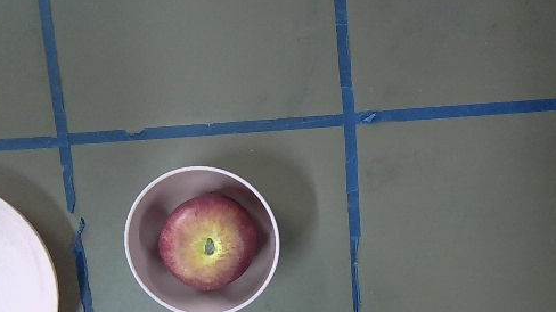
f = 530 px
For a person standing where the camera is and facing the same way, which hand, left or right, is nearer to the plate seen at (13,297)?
Left

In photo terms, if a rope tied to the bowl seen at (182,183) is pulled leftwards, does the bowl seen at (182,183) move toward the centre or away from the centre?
Away from the centre

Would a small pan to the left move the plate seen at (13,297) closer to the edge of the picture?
No

